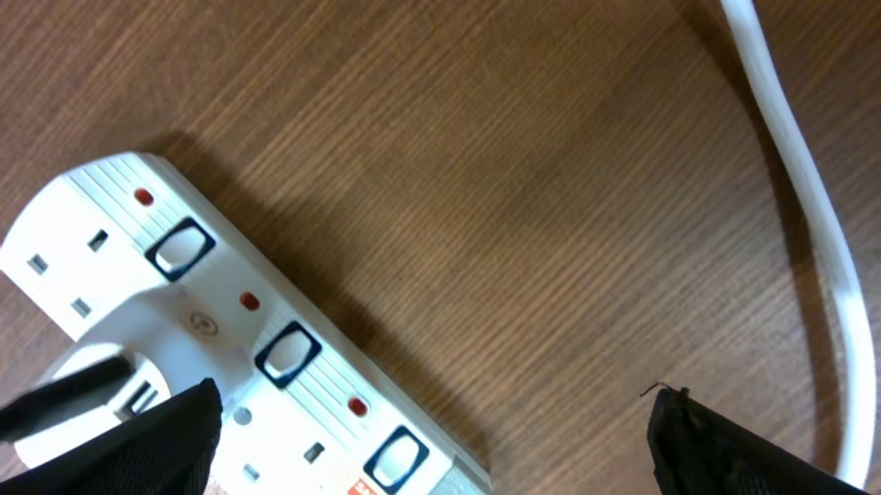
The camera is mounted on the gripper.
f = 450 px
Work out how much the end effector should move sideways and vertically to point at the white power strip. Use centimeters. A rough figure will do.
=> 11 centimetres to the left; 1 centimetre up
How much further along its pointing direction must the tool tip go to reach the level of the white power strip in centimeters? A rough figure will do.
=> 7 centimetres
